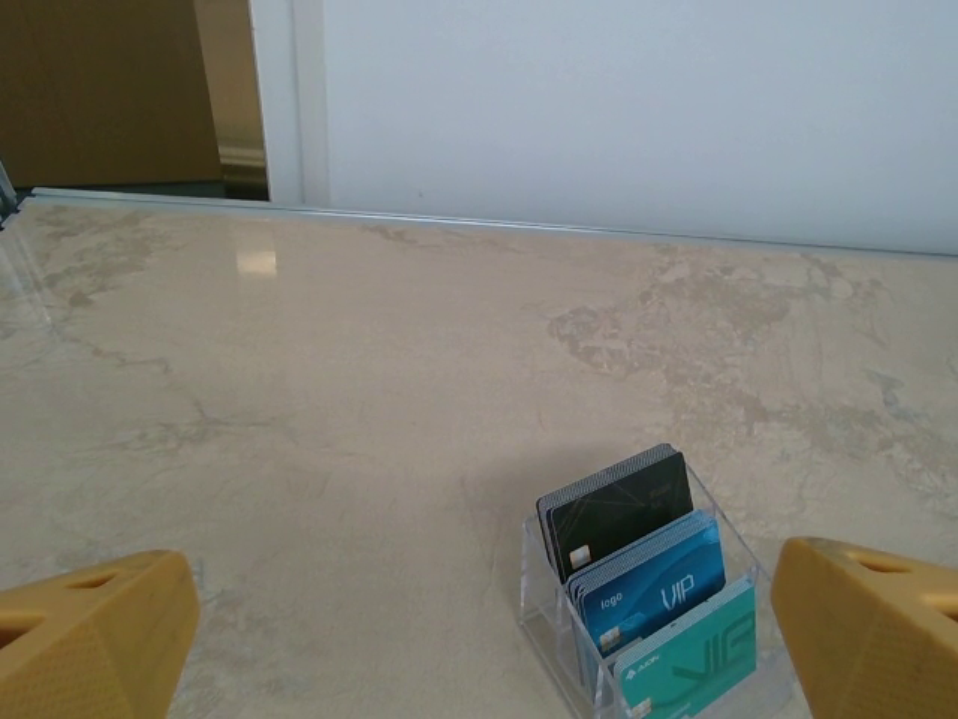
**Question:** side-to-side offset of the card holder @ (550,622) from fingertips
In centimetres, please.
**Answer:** 3.4 centimetres right or so.

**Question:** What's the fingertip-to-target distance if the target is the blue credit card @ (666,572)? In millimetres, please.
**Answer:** Around 212 millimetres to the blue credit card @ (666,572).

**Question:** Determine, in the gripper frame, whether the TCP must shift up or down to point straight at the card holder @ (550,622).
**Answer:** In the tool frame, pointing straight at the card holder @ (550,622) requires the gripper to move down.

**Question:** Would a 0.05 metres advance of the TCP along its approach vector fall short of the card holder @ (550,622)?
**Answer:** yes

